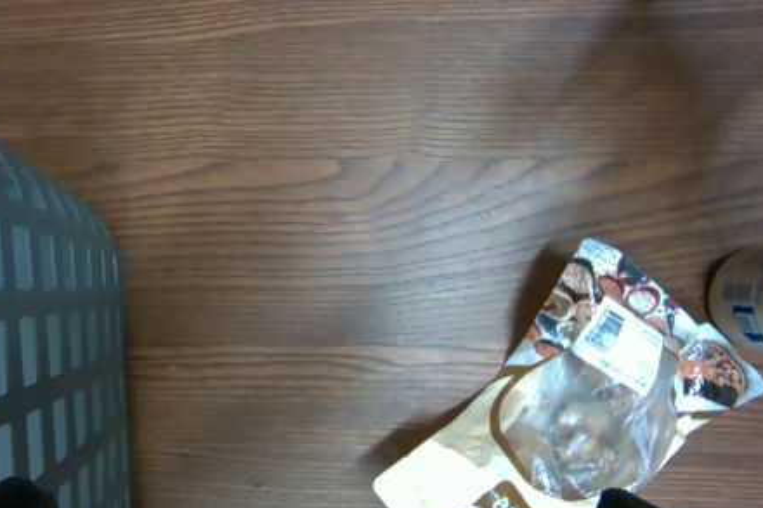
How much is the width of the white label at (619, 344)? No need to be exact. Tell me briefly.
Probably around 48 mm.

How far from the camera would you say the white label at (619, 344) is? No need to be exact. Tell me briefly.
It's 318 mm away.

